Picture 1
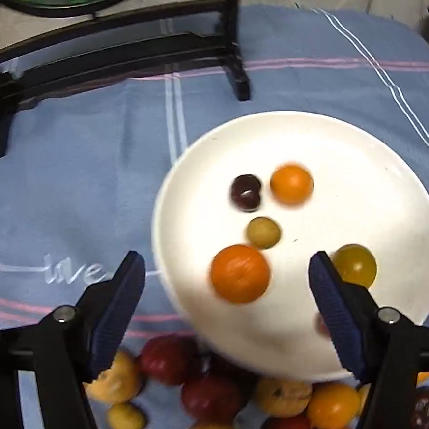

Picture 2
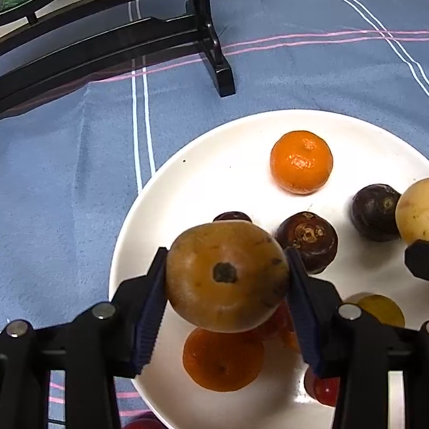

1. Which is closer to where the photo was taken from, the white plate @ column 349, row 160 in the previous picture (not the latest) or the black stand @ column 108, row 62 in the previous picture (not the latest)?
the white plate
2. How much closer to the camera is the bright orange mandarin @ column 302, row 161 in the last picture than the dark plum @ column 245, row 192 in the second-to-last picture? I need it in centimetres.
5.9 centimetres
